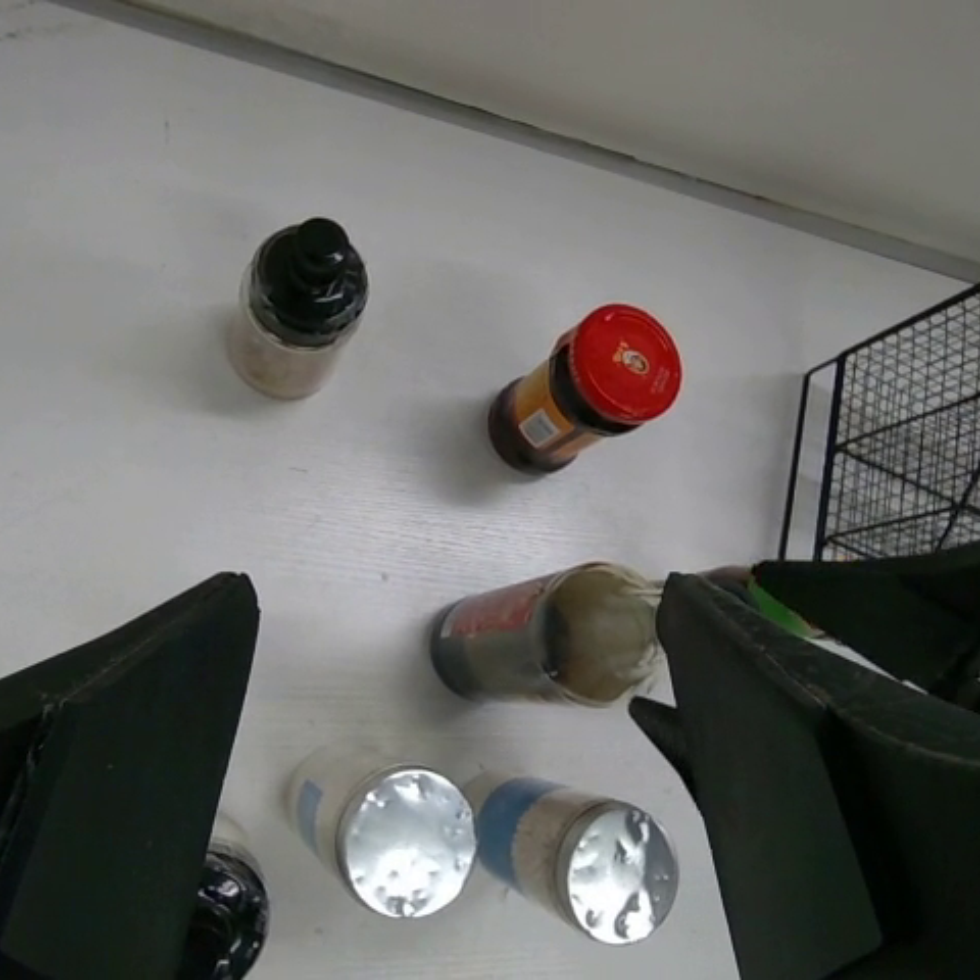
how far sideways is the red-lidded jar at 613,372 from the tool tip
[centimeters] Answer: right 7.1 cm
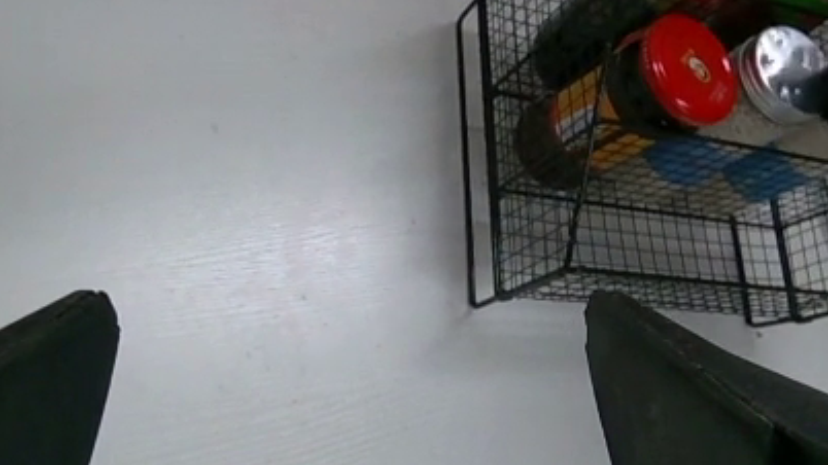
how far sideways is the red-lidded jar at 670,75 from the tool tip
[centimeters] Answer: right 16.4 cm
